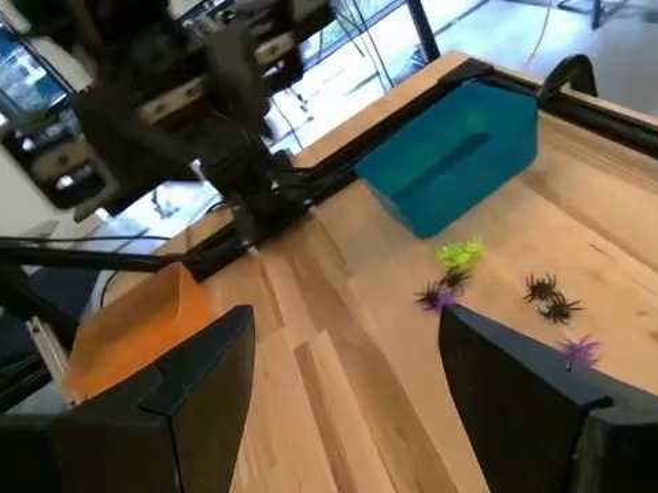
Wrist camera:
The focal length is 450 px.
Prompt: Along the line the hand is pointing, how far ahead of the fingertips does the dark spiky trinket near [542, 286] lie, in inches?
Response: The axial distance from the jaws to the dark spiky trinket near [542, 286] is 10.3 in.

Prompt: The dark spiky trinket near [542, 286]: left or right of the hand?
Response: Measured against the claw, the dark spiky trinket near [542, 286] lies right.

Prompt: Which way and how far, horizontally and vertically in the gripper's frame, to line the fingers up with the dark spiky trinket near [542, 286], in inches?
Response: To line the gripper up with the dark spiky trinket near [542, 286] in its own frame, it should move 7.6 in right and 4.6 in down.

